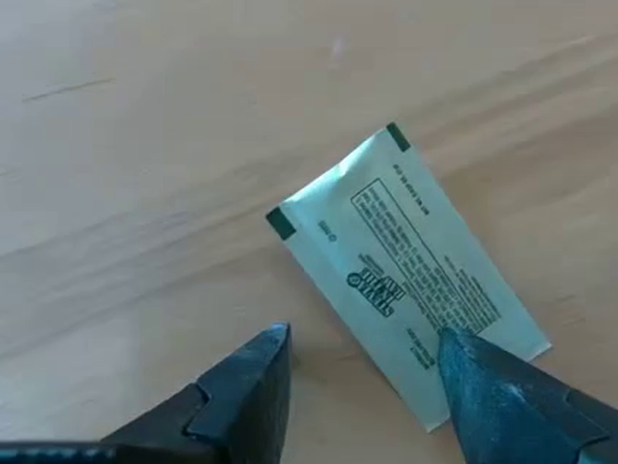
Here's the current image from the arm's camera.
Question: Left/right offset of the white packet near x=372, y=228 with respect to the end effector? Tell me briefly.
Answer: Probably 1 mm to the left.

Question: Guess how far the white packet near x=372, y=228 is from the lens. Tell me briefly.
Answer: 104 mm, roughly.

